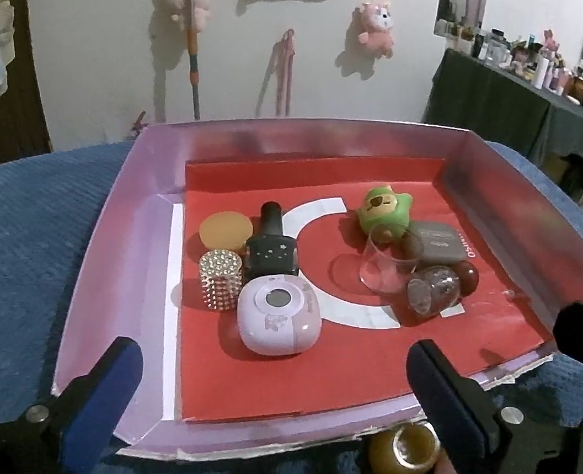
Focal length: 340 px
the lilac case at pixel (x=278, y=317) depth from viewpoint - 0.17 metres.
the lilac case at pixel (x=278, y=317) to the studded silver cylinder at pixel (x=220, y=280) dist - 0.04 metres.
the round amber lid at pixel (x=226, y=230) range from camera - 0.23 metres.
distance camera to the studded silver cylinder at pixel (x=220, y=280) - 0.19 metres.
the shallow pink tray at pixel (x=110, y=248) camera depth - 0.17 metres.
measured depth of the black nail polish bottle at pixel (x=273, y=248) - 0.22 metres.
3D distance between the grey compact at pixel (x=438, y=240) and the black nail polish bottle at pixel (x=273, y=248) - 0.13 metres.
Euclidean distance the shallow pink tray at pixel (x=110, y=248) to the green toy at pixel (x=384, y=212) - 0.19 metres.
